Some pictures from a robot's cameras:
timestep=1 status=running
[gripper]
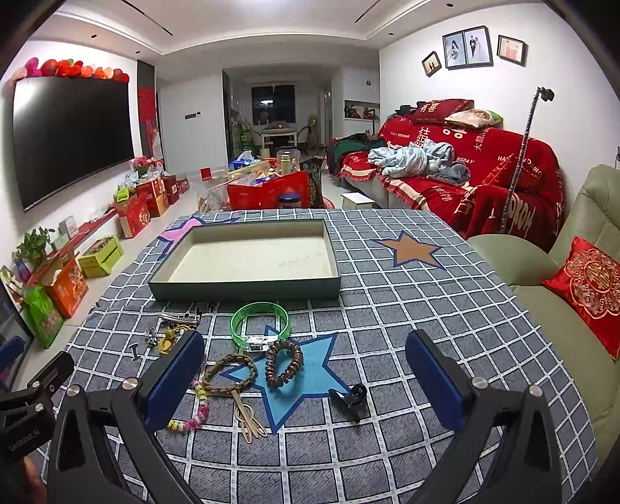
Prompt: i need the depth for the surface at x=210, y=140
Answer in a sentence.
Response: It's roughly 417.3 centimetres from the lens.

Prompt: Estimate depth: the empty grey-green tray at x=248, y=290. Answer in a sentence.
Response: The depth is 32.0 centimetres.

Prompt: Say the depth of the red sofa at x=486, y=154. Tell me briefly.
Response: 118.8 centimetres.

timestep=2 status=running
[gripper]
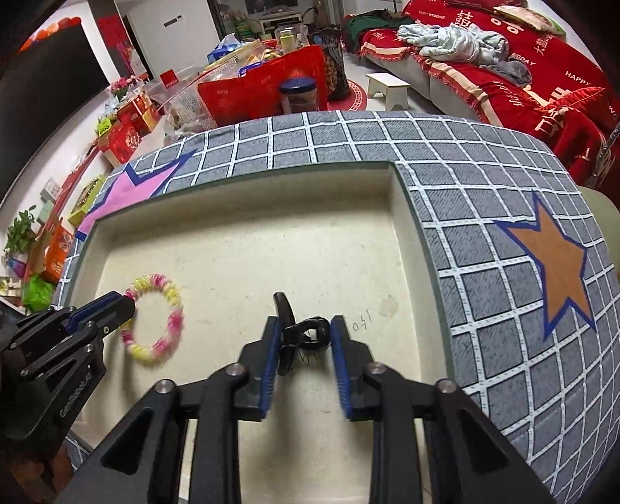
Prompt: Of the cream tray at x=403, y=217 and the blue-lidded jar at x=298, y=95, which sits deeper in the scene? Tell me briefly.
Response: the blue-lidded jar

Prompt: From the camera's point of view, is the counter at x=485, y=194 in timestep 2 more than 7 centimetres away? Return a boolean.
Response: True

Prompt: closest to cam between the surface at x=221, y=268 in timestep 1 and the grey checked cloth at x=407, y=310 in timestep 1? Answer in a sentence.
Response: I'd say the grey checked cloth at x=407, y=310 in timestep 1.

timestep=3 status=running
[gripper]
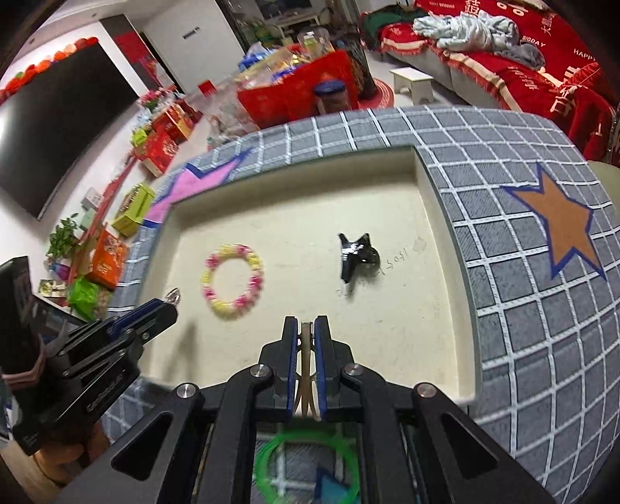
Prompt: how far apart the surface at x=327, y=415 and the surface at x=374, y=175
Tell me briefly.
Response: About 21.1 centimetres.

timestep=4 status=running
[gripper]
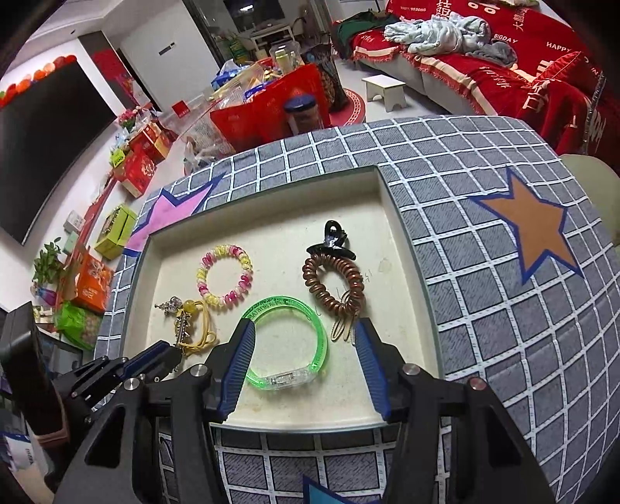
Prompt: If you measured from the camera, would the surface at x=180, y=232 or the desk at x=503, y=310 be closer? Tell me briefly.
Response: The desk at x=503, y=310.

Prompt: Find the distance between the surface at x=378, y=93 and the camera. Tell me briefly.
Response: Maybe 122.2 centimetres.

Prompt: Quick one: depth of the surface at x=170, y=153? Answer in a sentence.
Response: The depth is 204.7 centimetres.

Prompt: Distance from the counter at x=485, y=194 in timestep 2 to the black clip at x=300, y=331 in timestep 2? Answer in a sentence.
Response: The distance is about 20.3 centimetres.

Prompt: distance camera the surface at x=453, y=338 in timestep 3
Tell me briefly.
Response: Maybe 13.6 centimetres.

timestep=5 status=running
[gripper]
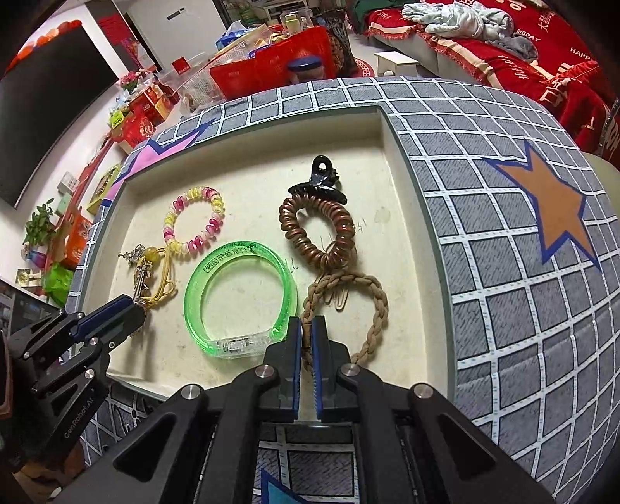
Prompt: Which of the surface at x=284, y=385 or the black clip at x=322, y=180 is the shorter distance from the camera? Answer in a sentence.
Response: The closer one is the surface at x=284, y=385.

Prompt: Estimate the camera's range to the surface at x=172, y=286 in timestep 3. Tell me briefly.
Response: 24.5 centimetres from the camera.

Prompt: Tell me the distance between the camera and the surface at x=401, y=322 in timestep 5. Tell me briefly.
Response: Around 12.4 centimetres.

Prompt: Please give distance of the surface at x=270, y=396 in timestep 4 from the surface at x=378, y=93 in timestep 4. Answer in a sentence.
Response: They're about 171.0 centimetres apart.

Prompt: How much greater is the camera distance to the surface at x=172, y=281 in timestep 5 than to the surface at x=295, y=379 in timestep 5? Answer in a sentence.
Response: It's 8.7 centimetres deeper.

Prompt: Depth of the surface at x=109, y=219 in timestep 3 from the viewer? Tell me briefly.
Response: 135.9 centimetres or so.

